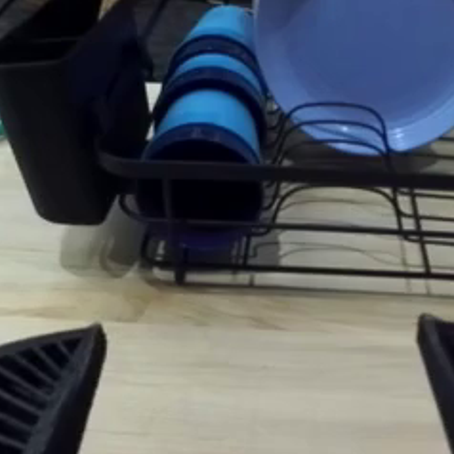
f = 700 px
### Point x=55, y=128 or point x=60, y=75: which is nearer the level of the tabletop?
point x=55, y=128

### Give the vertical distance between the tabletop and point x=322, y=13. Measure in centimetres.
about 10.6 cm

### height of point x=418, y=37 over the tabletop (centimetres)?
about 9.3 cm

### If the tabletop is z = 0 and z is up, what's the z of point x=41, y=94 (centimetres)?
about 12.6 cm

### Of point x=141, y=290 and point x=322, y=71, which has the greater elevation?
point x=322, y=71

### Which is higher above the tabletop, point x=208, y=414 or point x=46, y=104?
point x=46, y=104

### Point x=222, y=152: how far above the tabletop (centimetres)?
about 8.4 cm

